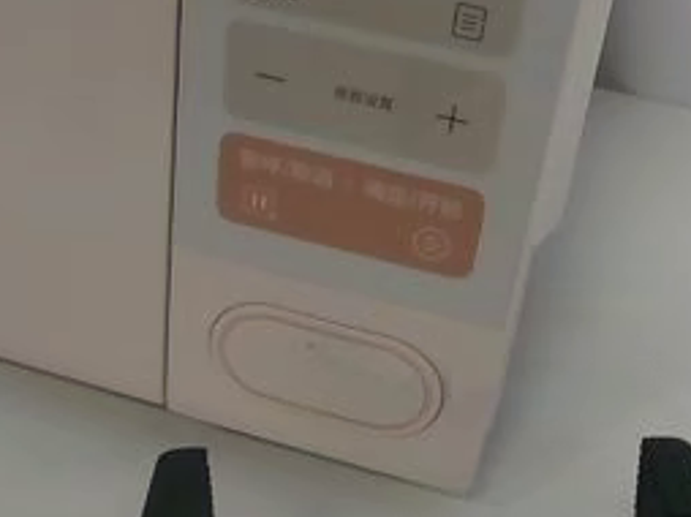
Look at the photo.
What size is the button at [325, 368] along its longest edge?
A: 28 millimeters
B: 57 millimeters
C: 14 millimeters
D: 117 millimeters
B
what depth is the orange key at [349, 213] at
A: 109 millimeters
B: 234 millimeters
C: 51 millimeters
B
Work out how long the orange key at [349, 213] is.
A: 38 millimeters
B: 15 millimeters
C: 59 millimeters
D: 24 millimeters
C
